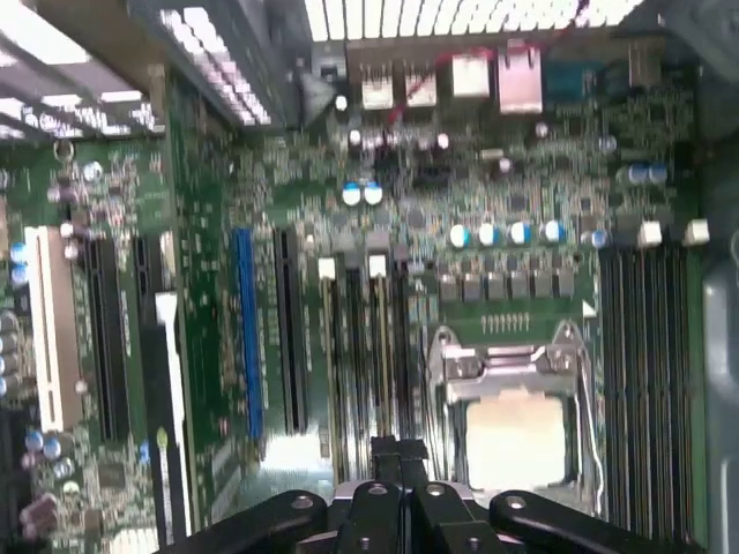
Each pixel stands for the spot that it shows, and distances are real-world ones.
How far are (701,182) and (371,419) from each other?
182 millimetres

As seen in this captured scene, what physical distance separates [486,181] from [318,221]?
77 mm

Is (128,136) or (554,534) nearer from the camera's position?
(554,534)

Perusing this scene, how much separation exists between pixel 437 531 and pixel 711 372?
0.180m

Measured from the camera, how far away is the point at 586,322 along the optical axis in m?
0.206

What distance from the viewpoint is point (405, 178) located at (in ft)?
0.665

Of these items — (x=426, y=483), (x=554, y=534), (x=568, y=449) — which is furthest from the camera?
(x=568, y=449)

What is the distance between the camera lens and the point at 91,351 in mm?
203

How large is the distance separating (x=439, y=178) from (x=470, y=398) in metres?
0.097

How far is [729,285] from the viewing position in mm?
197

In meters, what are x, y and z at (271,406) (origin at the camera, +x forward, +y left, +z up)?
(0.206, 0.043, -0.055)

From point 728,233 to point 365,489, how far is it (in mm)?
186

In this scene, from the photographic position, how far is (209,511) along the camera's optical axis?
0.474ft

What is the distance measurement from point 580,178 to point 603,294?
0.175 ft

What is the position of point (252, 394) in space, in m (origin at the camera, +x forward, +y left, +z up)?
(0.196, 0.049, -0.047)

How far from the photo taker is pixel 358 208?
7.99 inches

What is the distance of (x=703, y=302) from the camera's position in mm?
204

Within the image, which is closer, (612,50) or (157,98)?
(157,98)

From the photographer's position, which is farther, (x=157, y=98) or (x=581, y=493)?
(x=581, y=493)

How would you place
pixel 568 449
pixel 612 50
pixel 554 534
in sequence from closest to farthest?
pixel 554 534
pixel 612 50
pixel 568 449

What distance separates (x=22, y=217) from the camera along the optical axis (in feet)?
0.661

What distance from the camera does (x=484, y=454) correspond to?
20.1cm

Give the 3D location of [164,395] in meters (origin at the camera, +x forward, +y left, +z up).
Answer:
(0.136, 0.061, -0.033)
